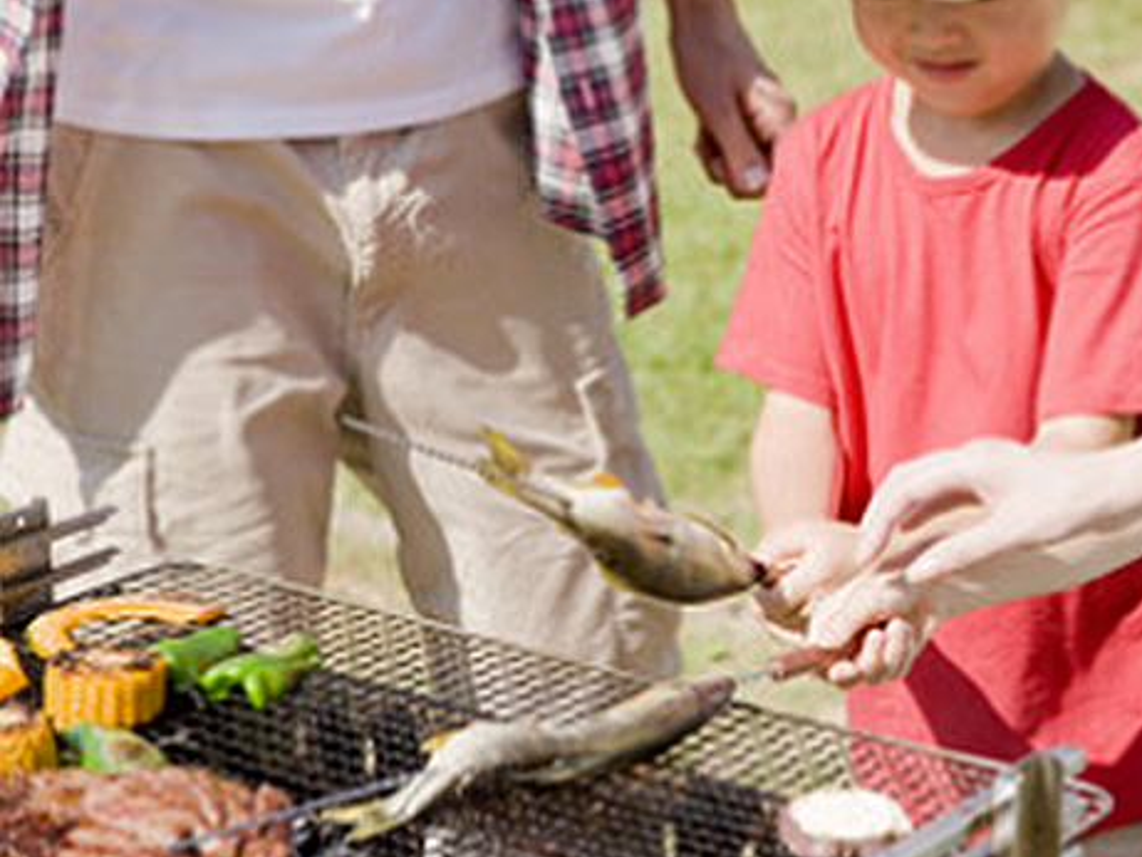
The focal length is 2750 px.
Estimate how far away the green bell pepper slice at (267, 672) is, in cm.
352.9
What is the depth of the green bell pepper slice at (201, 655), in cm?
355.9
